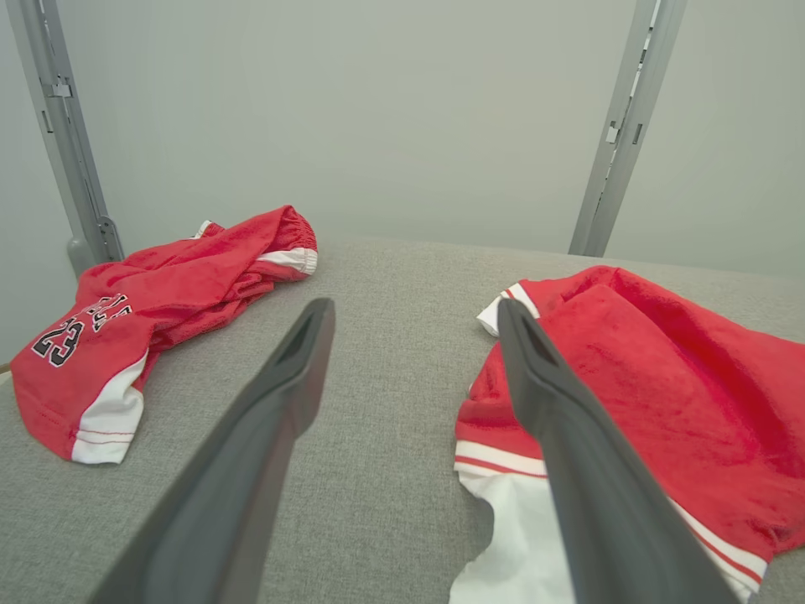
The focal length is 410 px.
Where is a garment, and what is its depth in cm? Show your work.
Position in the image: (160, 296)
Opposite edges: (32, 435), (255, 216)
Size in pixels = √((255 - 32)² + (435 - 216)²) = 313 px
True size ≈ 23.1 cm
Depth = focal length · true size / size in pixels = 410 · 23.1 / 313 = 30.3 cm
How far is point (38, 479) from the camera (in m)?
0.217
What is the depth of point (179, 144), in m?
0.774
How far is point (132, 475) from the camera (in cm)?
22.2
